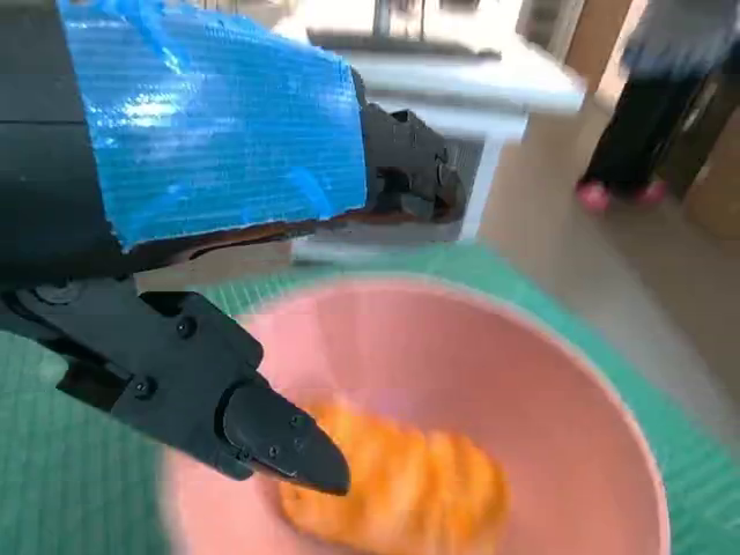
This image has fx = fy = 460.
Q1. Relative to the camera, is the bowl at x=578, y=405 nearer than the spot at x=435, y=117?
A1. yes

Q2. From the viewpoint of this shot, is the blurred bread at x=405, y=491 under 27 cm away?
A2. yes

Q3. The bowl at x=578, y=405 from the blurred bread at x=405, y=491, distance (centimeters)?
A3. 9.4 cm

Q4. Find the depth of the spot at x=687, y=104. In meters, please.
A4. 1.749 m

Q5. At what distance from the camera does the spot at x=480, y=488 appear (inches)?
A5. 8.3 in

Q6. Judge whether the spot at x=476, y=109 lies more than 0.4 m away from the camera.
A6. yes

